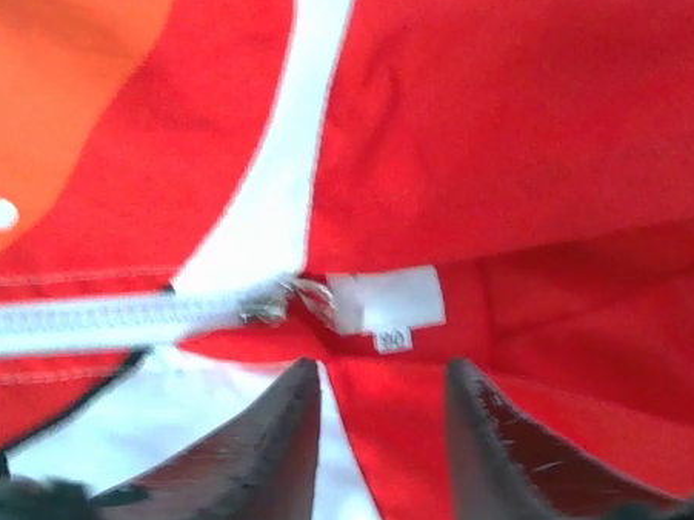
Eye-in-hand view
1. Find out if the zip slider at column 271, row 302 is farther than 3.1 inches from the camera
Format: JSON
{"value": true}
2. Could you tell me how far apart the white label at column 387, row 300 and the zip slider at column 271, row 302 really are (inches)? Format: JSON
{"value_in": 1.3}
3. Let me know the depth of the white label at column 387, row 300. (in inches) Format: JSON
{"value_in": 6.9}
4. Depth of pixel column 653, row 203 from the viewer (inches)? Format: JSON
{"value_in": 6.4}
5. Would pixel column 588, row 486 be farther from the viewpoint than pixel column 553, row 5? Format: JSON
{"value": false}
